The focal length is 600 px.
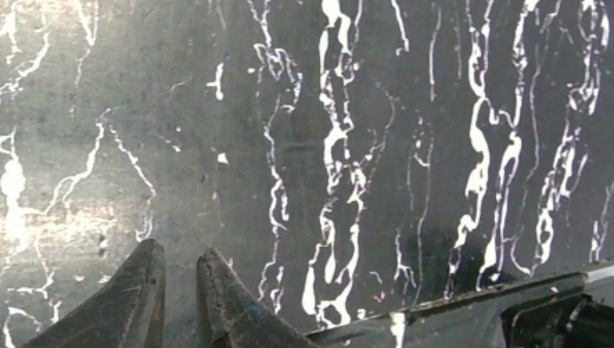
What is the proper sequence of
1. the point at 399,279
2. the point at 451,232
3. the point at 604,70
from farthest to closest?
the point at 604,70 → the point at 451,232 → the point at 399,279

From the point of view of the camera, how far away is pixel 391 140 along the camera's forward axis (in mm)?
360

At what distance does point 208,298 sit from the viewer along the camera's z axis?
10.6 centimetres

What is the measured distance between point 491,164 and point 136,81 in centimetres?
27.9

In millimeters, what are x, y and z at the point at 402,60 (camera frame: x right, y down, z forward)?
(52, -64, 357)

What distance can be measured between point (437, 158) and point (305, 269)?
4.78 inches

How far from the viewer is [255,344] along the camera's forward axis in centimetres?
8.4

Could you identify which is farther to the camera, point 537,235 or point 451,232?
point 537,235

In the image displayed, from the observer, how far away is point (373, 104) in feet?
1.13

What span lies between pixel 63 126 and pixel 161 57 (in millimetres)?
52

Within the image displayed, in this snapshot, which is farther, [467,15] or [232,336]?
[467,15]

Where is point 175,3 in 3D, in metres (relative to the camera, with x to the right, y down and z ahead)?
(-0.055, -0.072, 0.247)

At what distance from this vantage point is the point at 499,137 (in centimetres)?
44.2

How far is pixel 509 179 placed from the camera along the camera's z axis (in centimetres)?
45.8

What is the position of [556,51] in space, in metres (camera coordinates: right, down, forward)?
(0.178, -0.089, 0.480)

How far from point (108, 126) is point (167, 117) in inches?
1.10

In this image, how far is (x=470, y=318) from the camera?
45.0 cm

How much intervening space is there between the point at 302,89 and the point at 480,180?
7.03 inches

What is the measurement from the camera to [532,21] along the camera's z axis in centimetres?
45.1

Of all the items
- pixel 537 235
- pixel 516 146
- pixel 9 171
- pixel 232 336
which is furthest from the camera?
pixel 537 235

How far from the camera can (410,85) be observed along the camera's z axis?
0.36 meters

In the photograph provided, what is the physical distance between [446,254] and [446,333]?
59 mm

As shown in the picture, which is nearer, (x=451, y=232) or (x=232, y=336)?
(x=232, y=336)
